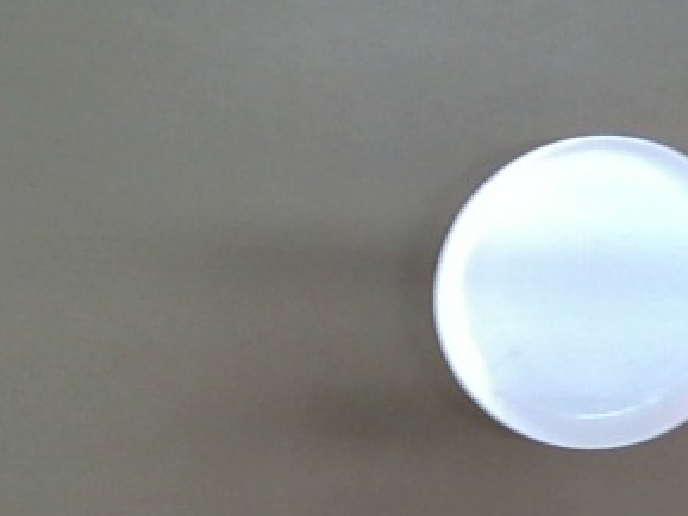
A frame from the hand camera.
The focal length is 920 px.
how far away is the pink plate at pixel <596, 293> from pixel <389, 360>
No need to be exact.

0.13 m.

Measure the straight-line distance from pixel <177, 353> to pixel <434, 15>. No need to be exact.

0.25 m.

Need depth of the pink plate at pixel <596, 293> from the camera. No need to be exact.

0.53 m.

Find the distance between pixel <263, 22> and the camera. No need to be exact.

0.53 m.

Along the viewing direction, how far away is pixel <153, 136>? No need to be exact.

0.55 m.

